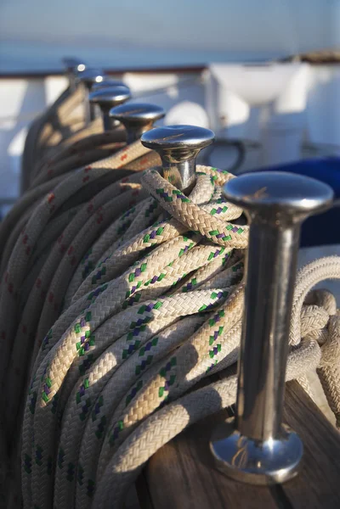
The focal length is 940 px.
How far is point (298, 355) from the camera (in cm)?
60.9
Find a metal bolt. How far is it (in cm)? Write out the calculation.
Position in the image: (266, 327)
Edge pixels: (253, 482), (279, 171)
Apparent span = sqrt((279 - 253)**2 + (482 - 171)**2) = 312 px
True span ~ 17.0 cm
Distance from the camera = focal length * true span / apparent span = 940 * 17.0 / 312 = 51.2 cm
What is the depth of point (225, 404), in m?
0.566
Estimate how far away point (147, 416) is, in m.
0.559
